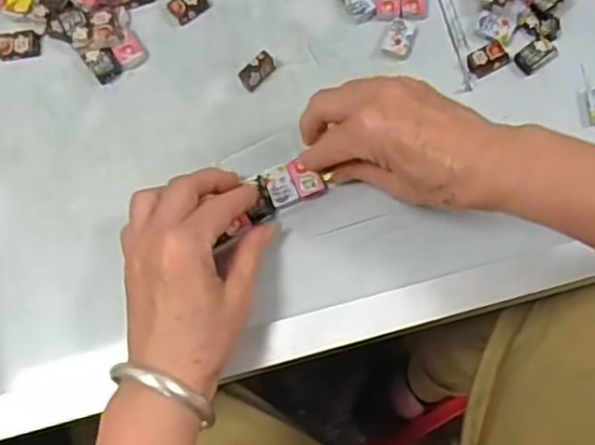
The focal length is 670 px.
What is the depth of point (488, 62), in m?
0.450
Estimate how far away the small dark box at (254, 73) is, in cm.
44.2
